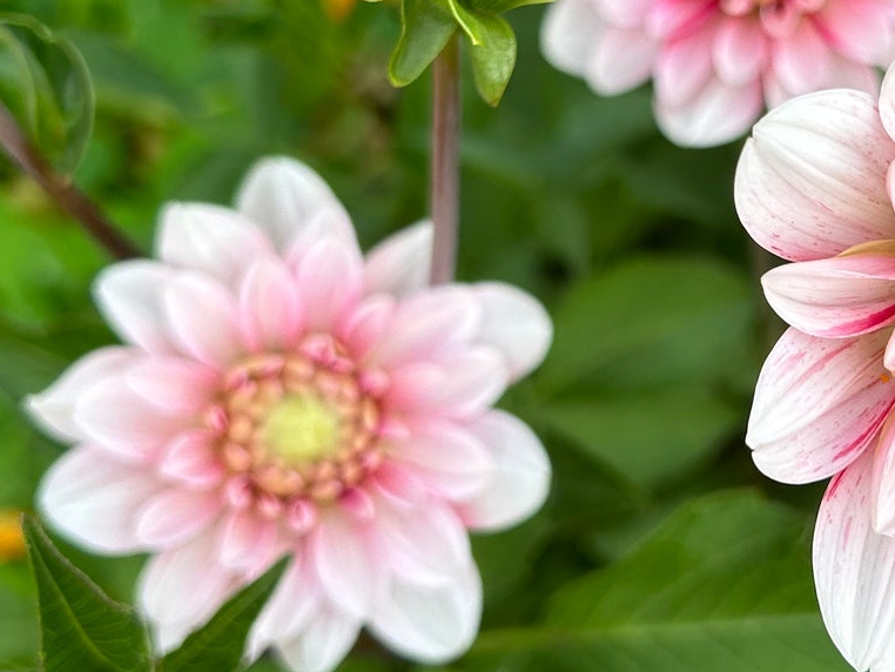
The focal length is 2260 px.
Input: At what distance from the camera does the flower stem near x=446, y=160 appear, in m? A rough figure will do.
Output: 0.37 m
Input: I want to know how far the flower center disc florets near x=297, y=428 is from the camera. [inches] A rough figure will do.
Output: 15 in
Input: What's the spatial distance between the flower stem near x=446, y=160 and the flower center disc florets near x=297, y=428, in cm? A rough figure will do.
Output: 6 cm
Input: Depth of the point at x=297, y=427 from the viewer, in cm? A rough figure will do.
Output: 39 cm
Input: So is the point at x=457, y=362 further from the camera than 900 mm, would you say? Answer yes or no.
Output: No
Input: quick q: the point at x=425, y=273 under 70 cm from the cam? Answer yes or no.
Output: Yes
